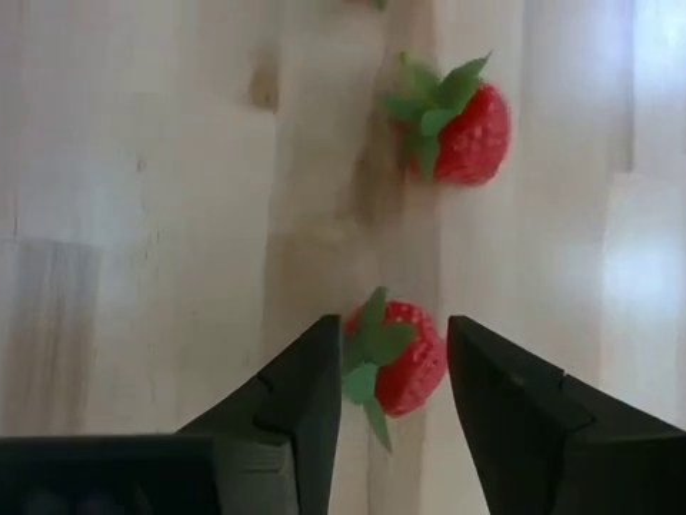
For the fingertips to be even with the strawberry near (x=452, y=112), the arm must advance 1.5 inches.
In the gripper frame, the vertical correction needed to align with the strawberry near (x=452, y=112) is 1.9 inches up.
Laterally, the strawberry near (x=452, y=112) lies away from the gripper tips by 0.5 inches right.
